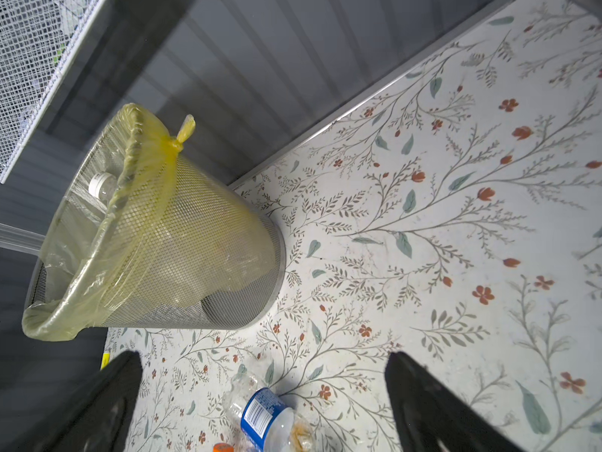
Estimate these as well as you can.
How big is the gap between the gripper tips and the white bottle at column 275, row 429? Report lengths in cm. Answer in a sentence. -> Distance from the claw tips to the white bottle at column 275, row 429 is estimated at 26.5 centimeters.
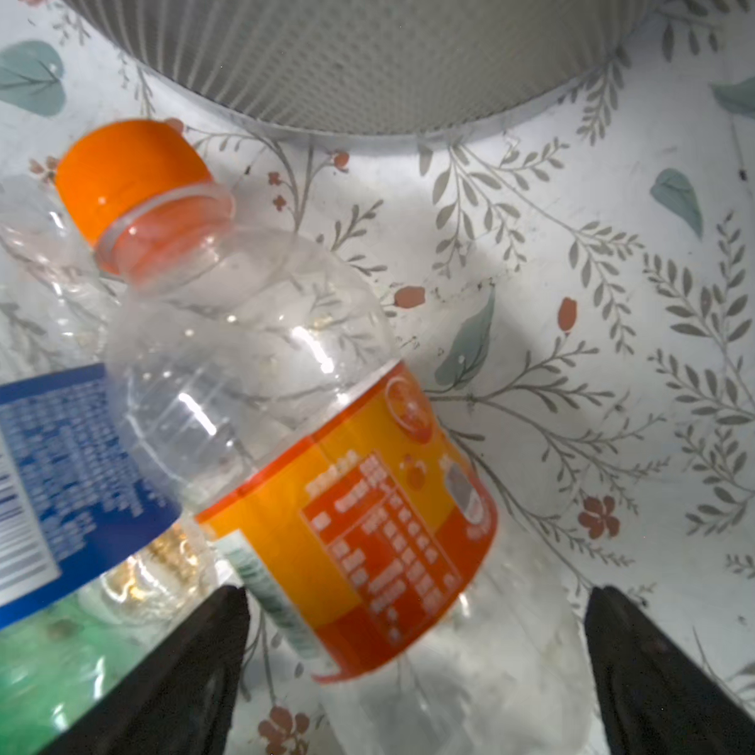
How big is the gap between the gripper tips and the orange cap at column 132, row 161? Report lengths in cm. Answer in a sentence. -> Distance from the claw tips to the orange cap at column 132, row 161 is estimated at 11.4 centimeters.
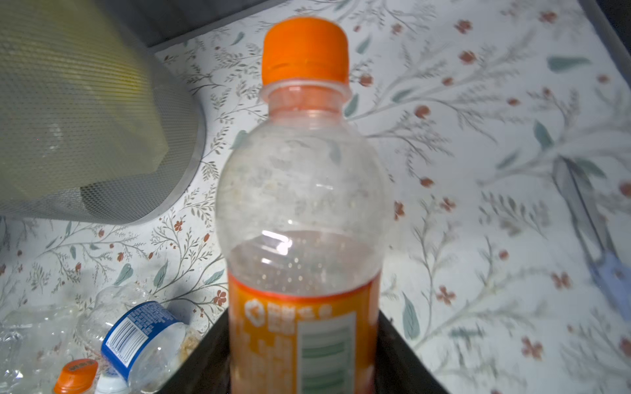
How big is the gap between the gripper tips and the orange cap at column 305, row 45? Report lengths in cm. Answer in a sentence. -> Distance from the claw tips to the orange cap at column 305, row 45 is estimated at 9.8 centimeters.
